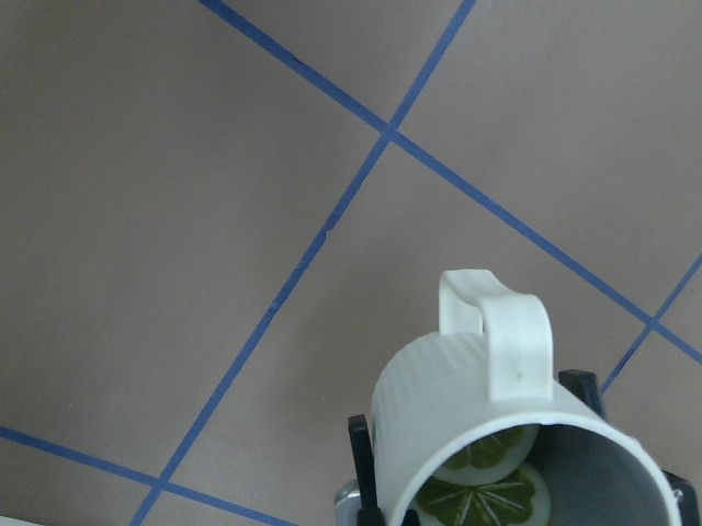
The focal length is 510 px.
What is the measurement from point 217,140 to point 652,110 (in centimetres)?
41.8

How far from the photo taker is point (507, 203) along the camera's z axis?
0.49 m

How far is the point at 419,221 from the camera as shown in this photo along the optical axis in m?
0.48

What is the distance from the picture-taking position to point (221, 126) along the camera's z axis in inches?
16.04

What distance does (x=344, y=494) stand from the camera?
0.691 ft

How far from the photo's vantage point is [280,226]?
444mm

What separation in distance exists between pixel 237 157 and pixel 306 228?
0.08m

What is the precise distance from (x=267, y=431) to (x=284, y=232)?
202 mm

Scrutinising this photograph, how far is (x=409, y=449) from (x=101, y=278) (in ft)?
1.14

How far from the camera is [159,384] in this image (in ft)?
1.51

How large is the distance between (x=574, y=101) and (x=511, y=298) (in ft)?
1.26

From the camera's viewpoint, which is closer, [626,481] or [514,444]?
[626,481]

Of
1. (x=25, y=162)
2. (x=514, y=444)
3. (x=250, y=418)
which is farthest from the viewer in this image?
(x=250, y=418)

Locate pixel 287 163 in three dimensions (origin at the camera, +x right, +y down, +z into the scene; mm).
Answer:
(-53, -86, 429)

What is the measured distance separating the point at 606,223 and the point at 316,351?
326 millimetres

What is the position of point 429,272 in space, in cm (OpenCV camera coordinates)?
(7.6, 0.6, 49.5)

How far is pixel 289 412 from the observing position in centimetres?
50.4

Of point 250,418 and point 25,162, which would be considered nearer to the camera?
point 25,162

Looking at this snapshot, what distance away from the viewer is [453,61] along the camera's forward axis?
0.44 m

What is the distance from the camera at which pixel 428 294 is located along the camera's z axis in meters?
0.50

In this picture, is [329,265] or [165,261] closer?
[165,261]

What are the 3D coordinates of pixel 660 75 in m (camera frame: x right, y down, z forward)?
(0.300, -0.186, 0.493)

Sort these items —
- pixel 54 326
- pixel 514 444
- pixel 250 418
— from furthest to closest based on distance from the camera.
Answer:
pixel 250 418 → pixel 54 326 → pixel 514 444
